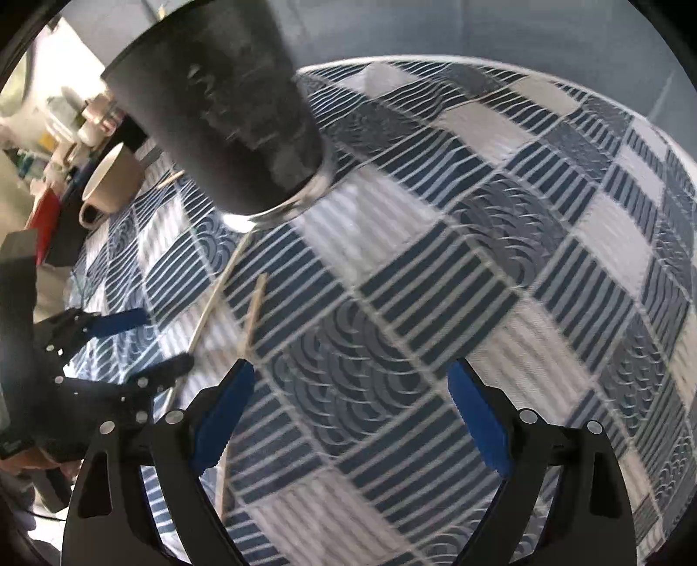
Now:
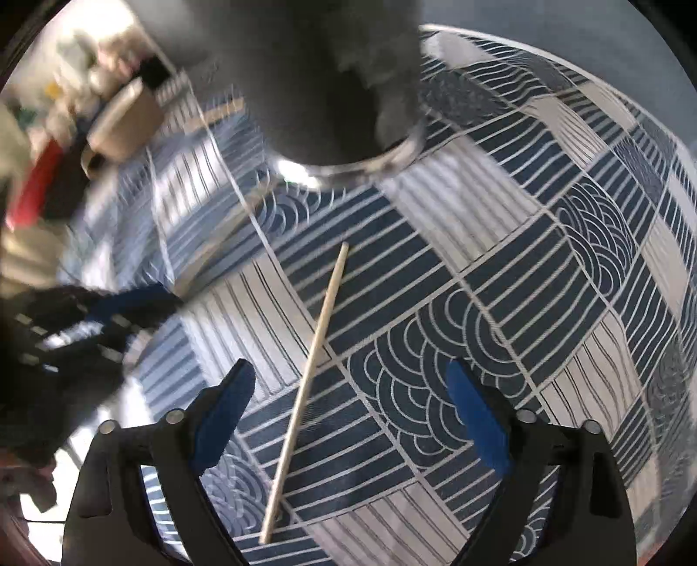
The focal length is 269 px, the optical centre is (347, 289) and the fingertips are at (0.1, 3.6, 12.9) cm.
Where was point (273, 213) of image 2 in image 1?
[217, 253]
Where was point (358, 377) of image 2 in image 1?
[275, 378]
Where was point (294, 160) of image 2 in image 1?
[224, 211]
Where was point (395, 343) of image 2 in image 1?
[303, 348]
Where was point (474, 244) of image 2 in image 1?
[368, 259]
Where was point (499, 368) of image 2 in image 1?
[396, 366]
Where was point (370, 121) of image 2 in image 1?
[267, 174]
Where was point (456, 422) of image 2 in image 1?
[354, 416]
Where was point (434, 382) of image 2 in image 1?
[337, 381]
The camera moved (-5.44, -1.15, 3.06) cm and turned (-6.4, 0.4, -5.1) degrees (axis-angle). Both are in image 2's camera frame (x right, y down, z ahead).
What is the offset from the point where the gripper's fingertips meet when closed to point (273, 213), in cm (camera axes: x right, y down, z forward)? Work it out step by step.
Match in image 1: (217, 253)
Lens distortion: too large to triangulate
Estimated depth ≈ 15.7 cm
Right of the camera ≈ -4.6 cm
Down from the camera ≈ -4.7 cm
Offset = (right, down, depth) - fingertips = (-4.6, -4.7, 15.7) - (0.1, 3.6, 12.9) = (-4.7, -8.3, 2.8) cm
Would closing now pinch that exact spot? no
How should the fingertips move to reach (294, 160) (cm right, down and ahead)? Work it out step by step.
Match in image 1: (224, 211)
Lens distortion: too large to triangulate
Estimated depth ≈ 14.8 cm
Right of the camera ≈ -3.2 cm
Down from the camera ≈ -7.8 cm
Offset = (right, down, depth) - fingertips = (-3.2, -7.8, 14.8) - (0.1, 3.6, 12.9) = (-3.3, -11.4, 1.9) cm
Would closing now pinch that exact spot? no
